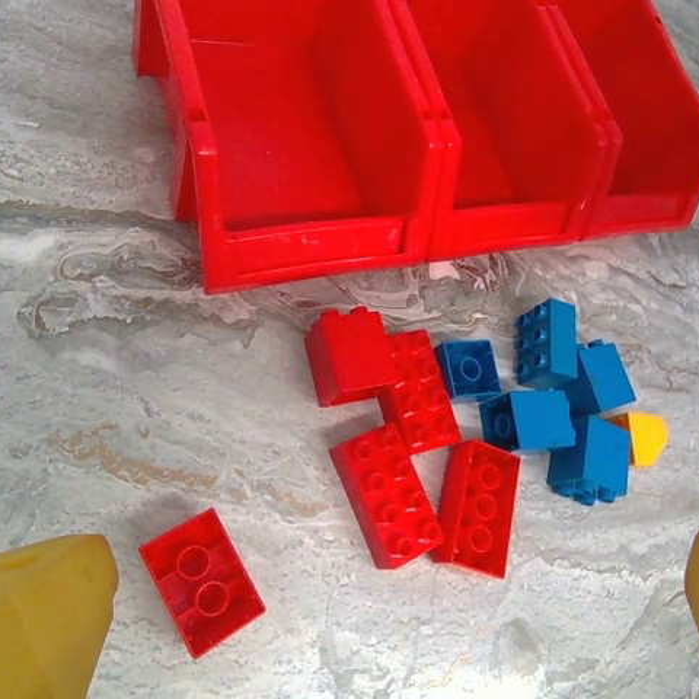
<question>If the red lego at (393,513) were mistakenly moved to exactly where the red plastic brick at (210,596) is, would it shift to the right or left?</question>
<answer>Left</answer>
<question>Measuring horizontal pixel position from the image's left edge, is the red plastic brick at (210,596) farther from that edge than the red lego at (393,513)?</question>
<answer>No</answer>
